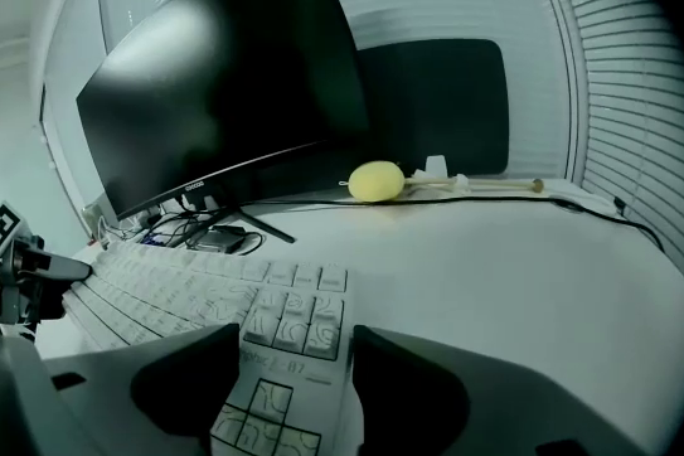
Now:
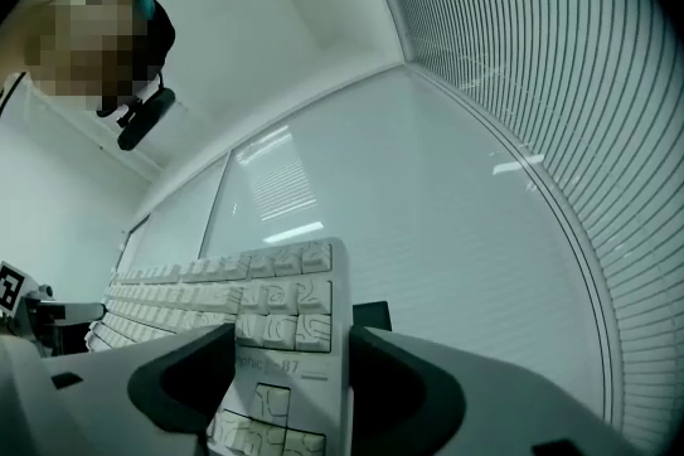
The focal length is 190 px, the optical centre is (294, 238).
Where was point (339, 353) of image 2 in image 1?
[344, 361]
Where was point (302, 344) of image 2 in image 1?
moved
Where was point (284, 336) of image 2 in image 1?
moved
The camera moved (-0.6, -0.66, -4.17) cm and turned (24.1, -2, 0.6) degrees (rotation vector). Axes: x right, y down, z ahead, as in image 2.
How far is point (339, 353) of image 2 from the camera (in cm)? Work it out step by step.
Match in image 1: (344, 361)
Lens distortion: too large to triangulate
Depth ≈ 7.5 cm
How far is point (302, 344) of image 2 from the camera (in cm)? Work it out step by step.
Match in image 1: it moved, so can't triangulate
Depth ≈ 8.1 cm
